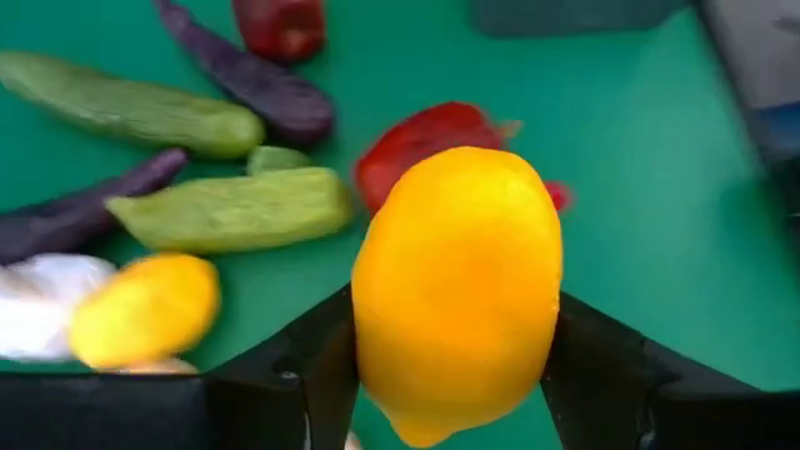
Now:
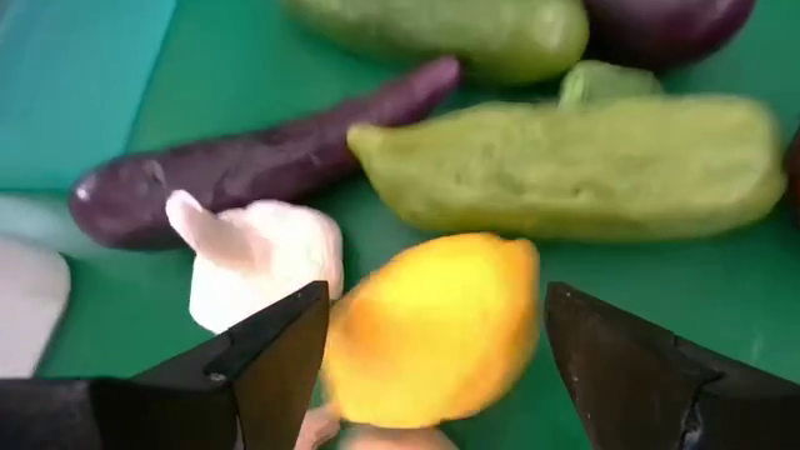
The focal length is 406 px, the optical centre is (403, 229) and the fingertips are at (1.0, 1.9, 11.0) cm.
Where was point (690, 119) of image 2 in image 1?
[299, 180]
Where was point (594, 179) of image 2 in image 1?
[258, 215]
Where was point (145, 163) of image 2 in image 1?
out of view
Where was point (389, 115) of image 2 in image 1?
[136, 188]
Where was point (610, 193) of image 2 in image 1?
[266, 221]
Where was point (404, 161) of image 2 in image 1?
[149, 217]
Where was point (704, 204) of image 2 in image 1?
[306, 223]
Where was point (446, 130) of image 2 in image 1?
[173, 196]
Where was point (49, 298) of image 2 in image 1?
out of view
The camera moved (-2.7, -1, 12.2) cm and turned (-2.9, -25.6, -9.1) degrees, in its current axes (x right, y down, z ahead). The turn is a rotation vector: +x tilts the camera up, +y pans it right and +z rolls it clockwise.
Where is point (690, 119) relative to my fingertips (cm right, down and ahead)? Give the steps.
In image 1: (299, 180)
Lens distortion: small
With the camera's turn undone = (299, 180) rotated by (2.9, 25.6, 9.1) degrees = (494, 158)
Shift in x = 494 − 690 = -196 px
Pixels from centre = 494 − 403 = 91 px
Depth = (focal length × move right − pixels from centre × move ahead) ÷ shift = (406 × (-2.7) − 91 × 12.2) ÷ (-196) = (-1096.2 − 1110.2) ÷ (-196) = -2206.4 ÷ (-196) = 11.3 cm
Right of the camera = (x − centre x) × depth ÷ focal length = (690 − 403) × 11.3 ÷ 406 = 8.0 cm
Down from the camera = (y − centre y) × depth ÷ focal length = (119 − 229) × 11.3 ÷ 406 = -3.1 cm
From the fingertips = (right, down, depth) − fingertips = (8.0, -3.1, 11.3) − (1.0, 1.9, 11.0) = (7.0, -5.0, 0.3) cm
Would the fingertips close on that exact spot? no
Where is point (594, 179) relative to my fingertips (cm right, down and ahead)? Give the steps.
In image 1: (258, 215)
Lens distortion: small
With the camera's turn undone = (258, 215) rotated by (2.9, 25.6, 9.1) degrees = (450, 188)
Shift in x = 450 − 594 = -144 px
Pixels from centre = 450 − 403 = 47 px
Depth = (focal length × move right − pixels from centre × move ahead) ÷ shift = (406 × (-2.7) − 47 × 12.2) ÷ (-144) = (-1096.2 − 573.4) ÷ (-144) = -1669.6 ÷ (-144) = 11.6 cm
Right of the camera = (x − centre x) × depth ÷ focal length = (594 − 403) × 11.6 ÷ 406 = 5.5 cm
Down from the camera = (y − centre y) × depth ÷ focal length = (179 − 229) × 11.6 ÷ 406 = -1.4 cm
From the fingertips = (right, down, depth) − fingertips = (5.5, -1.4, 11.6) − (1.0, 1.9, 11.0) = (4.5, -3.3, 0.6) cm
Would the fingertips close on that exact spot? no
